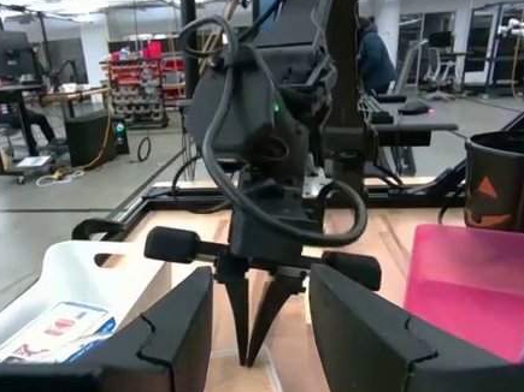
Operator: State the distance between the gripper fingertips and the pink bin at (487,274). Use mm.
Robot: 423 mm
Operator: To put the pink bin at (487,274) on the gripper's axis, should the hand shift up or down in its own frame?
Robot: down
